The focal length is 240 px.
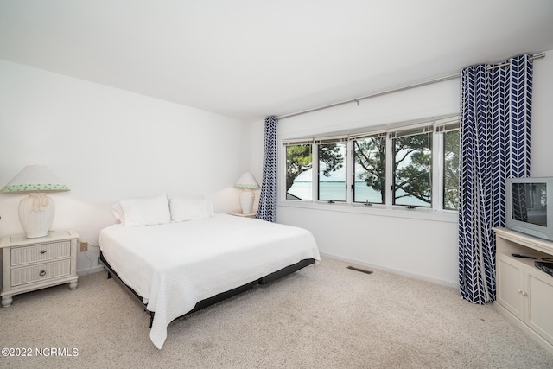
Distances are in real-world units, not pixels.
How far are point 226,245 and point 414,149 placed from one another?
8.74 feet

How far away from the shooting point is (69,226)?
9.64ft

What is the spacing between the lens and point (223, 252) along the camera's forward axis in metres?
2.13

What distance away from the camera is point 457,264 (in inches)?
108

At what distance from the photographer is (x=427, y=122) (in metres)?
3.04

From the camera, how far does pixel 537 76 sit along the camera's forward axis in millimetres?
2301

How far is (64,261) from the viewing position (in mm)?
2529

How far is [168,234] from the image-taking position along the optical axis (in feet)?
8.59

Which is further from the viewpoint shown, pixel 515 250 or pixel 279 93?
pixel 279 93

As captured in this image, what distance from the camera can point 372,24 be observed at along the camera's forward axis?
1.91 m

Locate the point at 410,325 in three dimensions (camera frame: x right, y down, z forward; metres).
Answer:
(1.11, 1.17, 2.03)

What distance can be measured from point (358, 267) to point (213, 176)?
2.81m

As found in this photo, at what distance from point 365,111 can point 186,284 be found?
3077 millimetres

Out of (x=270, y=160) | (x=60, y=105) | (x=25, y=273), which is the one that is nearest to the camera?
(x=25, y=273)

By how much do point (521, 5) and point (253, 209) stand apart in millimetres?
4202

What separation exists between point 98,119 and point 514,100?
4619 millimetres

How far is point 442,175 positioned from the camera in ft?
9.78

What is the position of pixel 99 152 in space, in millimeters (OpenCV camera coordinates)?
(-2286, -414, 3160)

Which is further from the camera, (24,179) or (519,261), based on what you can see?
(24,179)

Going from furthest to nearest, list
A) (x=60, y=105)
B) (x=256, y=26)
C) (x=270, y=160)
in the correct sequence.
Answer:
(x=270, y=160)
(x=60, y=105)
(x=256, y=26)

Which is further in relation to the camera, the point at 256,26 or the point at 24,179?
the point at 24,179

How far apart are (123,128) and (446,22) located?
12.3 feet

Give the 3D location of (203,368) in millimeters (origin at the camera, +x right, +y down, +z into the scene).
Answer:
(-463, 1166, 1548)
